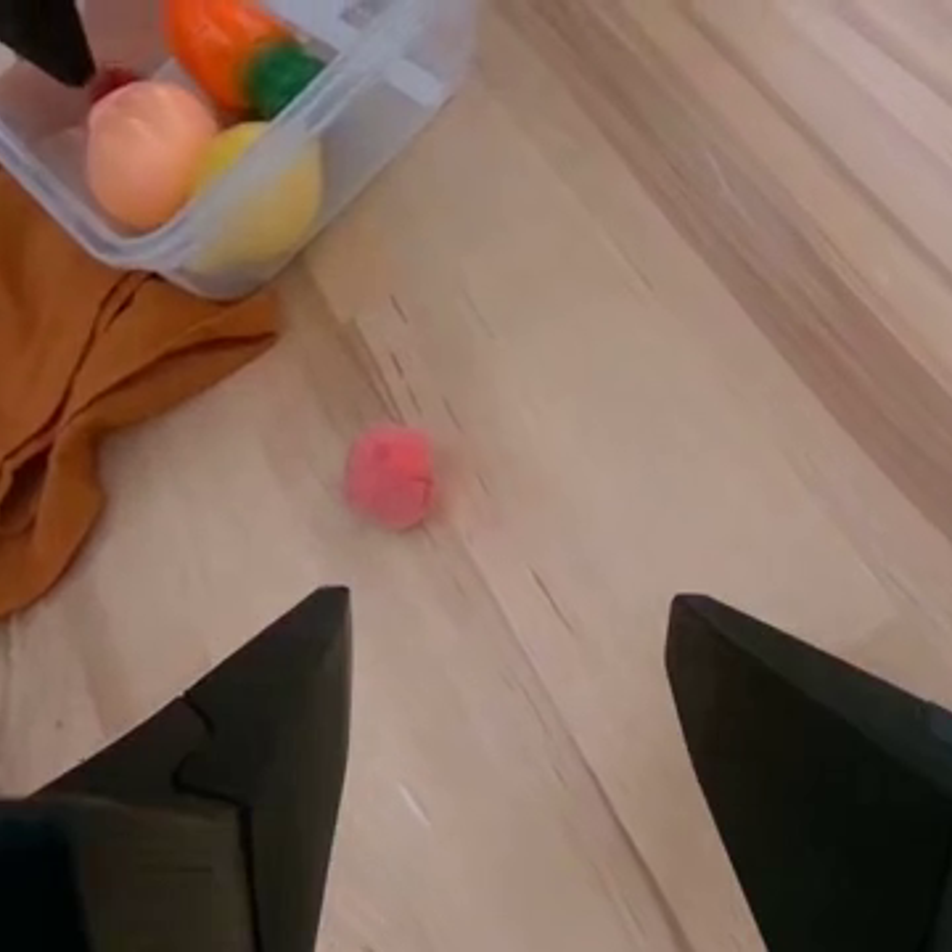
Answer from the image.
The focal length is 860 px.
**Question:** Would the centre of the photo get closer to the yellow lemon if the yellow lemon were nudged slightly rightward?
**Answer:** yes

**Question:** Which border of the image, right or left, is nearer to the yellow lemon?
**Answer:** left

**Question:** Scanning this photo from top to bottom, which of the yellow lemon or the small pink ball at [390, 461] do you reach last?
**Answer:** the small pink ball

**Question:** To push the small pink ball at [390, 461] toward the orange ball at [149, 120], should I put my hand on the right or left side of the small pink ball at [390, 461], as seen from the camera?
**Answer:** right

**Question:** After mirroring the image left-to-right, would the orange ball at [149, 120] sit to the right or left of the small pink ball at [390, 461]?
**Answer:** right

